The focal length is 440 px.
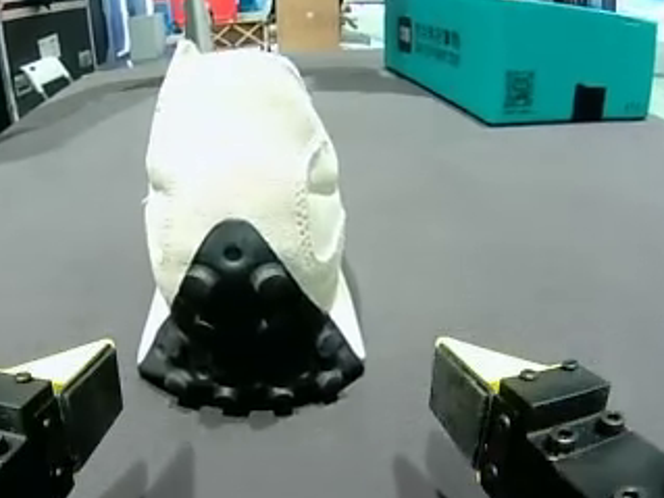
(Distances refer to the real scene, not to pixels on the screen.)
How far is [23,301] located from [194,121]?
0.542ft

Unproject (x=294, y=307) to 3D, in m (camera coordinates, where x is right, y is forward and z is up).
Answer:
(-0.011, 0.133, -0.018)

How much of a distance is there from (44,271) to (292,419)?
7.01 inches

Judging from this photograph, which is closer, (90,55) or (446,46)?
(446,46)

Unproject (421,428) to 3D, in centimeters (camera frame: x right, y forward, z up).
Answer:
(3.4, 15.3, -6.7)

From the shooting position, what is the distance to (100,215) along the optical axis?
0.286 metres

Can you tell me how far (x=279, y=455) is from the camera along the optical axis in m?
0.143

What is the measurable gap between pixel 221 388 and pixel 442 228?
176mm

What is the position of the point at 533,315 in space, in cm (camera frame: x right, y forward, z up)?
(10.0, 20.2, -3.5)

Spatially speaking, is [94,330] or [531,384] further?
[94,330]

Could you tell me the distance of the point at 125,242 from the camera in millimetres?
257

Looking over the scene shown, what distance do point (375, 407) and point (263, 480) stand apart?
5.1cm

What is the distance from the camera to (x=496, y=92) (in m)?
0.432

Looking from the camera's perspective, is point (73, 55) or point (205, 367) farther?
point (73, 55)

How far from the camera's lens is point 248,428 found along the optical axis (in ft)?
0.501

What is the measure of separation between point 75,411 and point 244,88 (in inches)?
3.93

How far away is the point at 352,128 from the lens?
0.446 meters

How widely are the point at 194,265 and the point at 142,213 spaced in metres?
0.196

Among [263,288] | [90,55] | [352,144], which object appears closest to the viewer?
[263,288]

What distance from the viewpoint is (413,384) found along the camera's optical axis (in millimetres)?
171

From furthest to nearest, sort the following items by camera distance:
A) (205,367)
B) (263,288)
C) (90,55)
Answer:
(90,55) → (205,367) → (263,288)

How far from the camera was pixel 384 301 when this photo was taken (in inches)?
8.52

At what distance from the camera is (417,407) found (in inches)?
6.36
